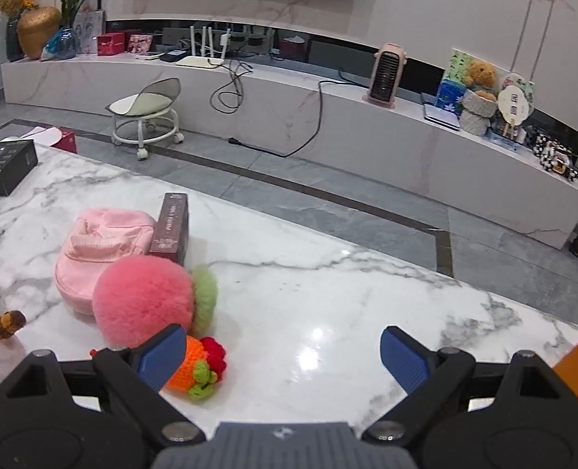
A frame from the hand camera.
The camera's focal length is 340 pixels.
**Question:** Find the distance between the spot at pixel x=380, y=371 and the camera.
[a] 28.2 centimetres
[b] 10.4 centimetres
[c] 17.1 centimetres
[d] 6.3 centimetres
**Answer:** a

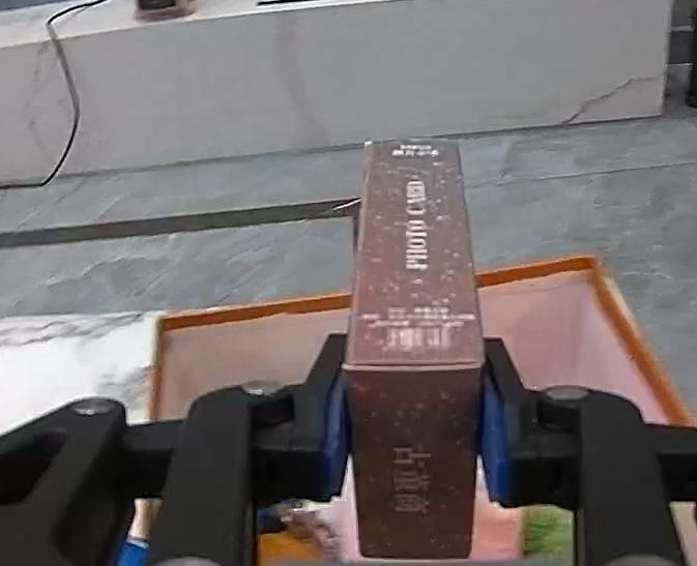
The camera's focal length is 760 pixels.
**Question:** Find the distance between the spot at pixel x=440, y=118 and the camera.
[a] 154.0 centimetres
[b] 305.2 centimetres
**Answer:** a

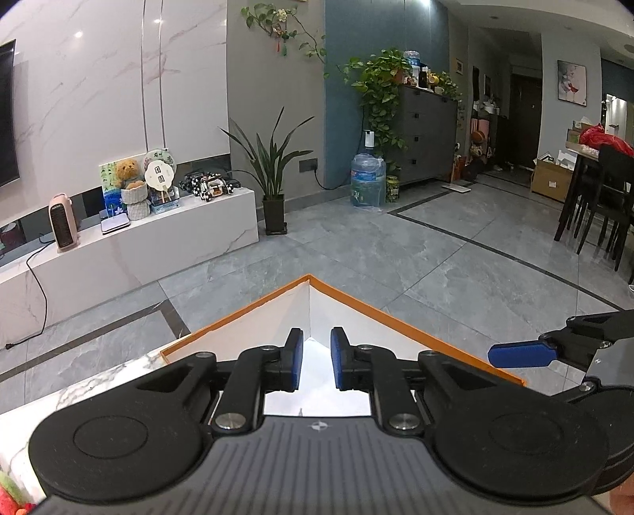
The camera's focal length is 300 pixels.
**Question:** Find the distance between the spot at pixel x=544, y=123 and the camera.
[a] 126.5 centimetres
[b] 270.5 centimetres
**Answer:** b

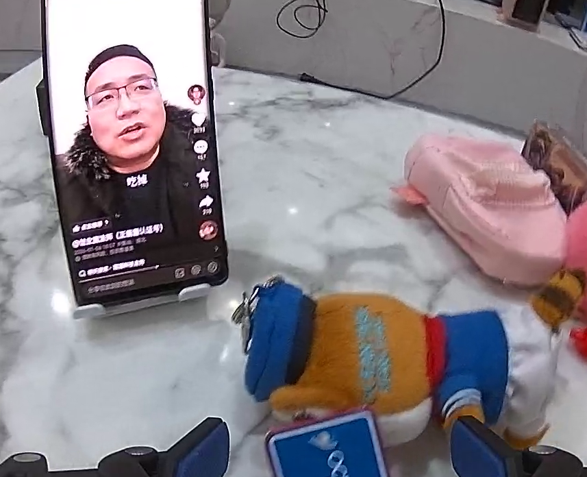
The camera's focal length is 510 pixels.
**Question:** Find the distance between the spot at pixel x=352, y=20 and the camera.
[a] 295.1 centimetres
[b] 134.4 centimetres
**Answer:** b

